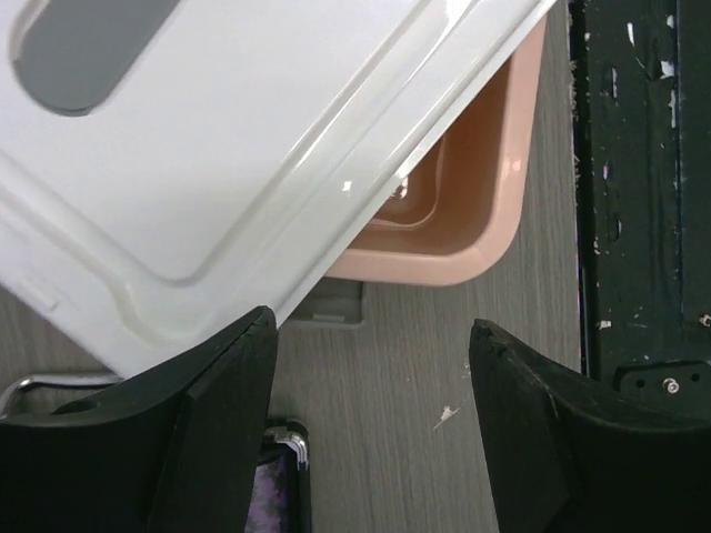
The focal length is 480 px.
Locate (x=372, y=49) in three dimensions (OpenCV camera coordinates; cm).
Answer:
(0.6, -7.2, 15.9)

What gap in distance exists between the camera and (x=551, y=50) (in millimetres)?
310

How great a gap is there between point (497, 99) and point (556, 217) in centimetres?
16.7

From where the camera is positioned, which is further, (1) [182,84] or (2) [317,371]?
(2) [317,371]

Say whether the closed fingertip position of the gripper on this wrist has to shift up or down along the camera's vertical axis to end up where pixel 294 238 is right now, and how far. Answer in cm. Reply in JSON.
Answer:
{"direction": "up", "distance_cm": 2.9}

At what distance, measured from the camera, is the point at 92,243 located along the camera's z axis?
172 millimetres

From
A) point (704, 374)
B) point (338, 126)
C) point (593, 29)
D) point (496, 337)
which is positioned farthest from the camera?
point (704, 374)

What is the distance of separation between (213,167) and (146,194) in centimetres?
2.6

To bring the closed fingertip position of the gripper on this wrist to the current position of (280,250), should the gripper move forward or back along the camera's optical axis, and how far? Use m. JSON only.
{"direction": "forward", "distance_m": 0.022}

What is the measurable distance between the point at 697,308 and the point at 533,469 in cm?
31.7

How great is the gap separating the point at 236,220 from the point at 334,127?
47mm

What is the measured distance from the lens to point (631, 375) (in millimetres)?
328

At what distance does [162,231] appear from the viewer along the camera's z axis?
171 millimetres

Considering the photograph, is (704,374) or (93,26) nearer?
(93,26)

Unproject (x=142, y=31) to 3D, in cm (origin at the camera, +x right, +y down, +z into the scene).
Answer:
(-7.1, -7.8, 16.3)

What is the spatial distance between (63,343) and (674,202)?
1.424 feet

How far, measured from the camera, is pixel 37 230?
0.17m

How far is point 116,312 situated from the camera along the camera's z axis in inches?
6.86

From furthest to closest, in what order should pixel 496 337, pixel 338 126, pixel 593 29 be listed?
pixel 593 29
pixel 338 126
pixel 496 337

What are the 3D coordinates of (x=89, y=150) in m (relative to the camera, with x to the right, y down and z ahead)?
(-0.091, -0.040, 0.168)

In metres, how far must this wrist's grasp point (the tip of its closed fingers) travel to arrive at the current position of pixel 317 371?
0.20

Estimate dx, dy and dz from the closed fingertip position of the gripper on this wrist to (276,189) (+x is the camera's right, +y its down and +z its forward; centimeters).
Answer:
(-3.2, -4.5, 1.8)

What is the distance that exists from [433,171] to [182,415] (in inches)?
10.12

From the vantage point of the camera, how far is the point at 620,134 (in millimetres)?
314

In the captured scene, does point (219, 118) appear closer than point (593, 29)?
Yes

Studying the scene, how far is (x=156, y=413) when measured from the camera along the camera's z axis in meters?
0.07

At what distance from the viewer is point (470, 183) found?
203mm
